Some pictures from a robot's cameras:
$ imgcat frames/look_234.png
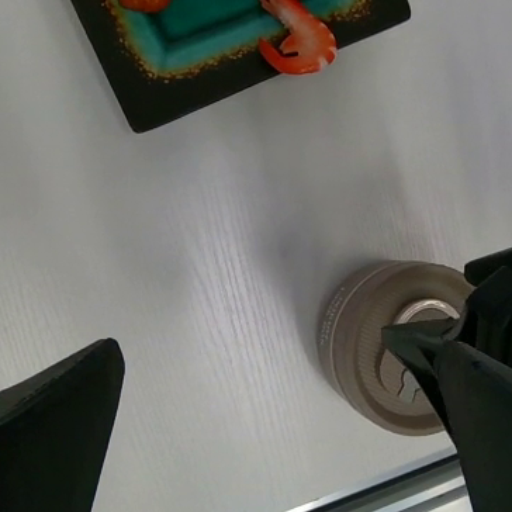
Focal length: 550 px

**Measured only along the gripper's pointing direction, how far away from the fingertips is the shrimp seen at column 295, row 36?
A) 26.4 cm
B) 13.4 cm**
A)

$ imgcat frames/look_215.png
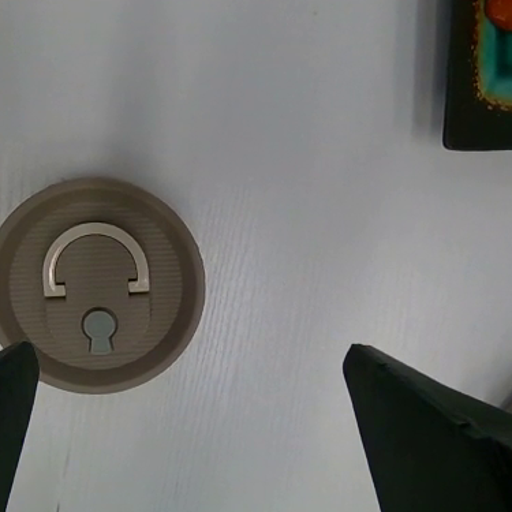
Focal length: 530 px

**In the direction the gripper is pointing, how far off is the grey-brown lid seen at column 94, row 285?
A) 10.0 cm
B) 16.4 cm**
A)

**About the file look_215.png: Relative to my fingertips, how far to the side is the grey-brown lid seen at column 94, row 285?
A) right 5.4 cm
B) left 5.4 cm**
B)

